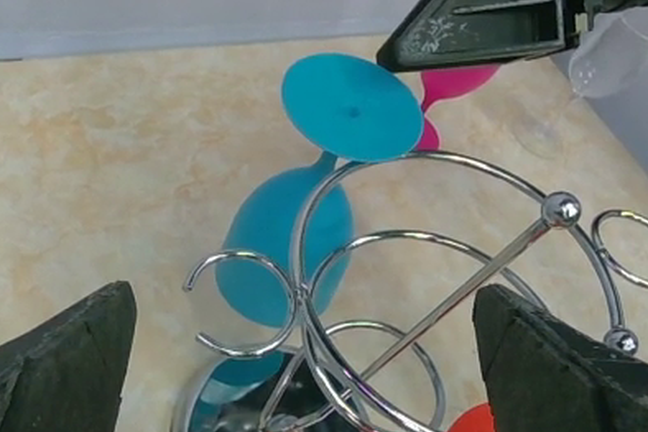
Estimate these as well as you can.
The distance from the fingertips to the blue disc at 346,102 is 20 centimetres.
